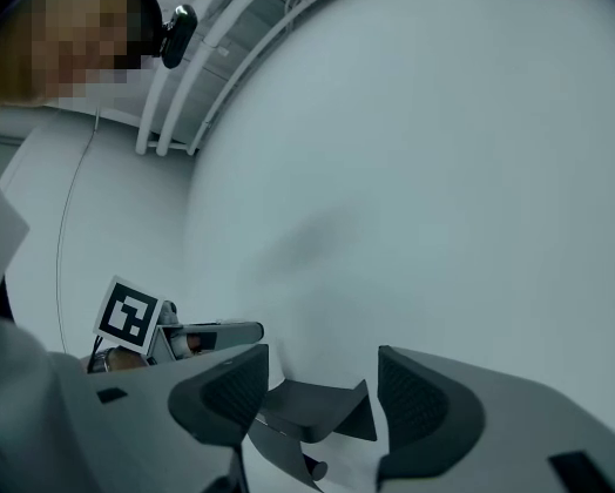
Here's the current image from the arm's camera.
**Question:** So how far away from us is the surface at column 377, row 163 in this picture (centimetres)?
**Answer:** Looks like 24.8 cm.

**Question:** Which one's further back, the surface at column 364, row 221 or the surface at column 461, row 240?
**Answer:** The surface at column 364, row 221 is further away.

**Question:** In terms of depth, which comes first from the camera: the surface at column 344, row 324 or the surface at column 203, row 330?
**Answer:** The surface at column 203, row 330, it seems.

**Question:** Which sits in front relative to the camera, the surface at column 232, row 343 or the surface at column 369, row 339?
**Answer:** The surface at column 232, row 343, it seems.

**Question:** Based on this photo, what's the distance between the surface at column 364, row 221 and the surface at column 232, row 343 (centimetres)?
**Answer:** Straight line: 23.5 cm.

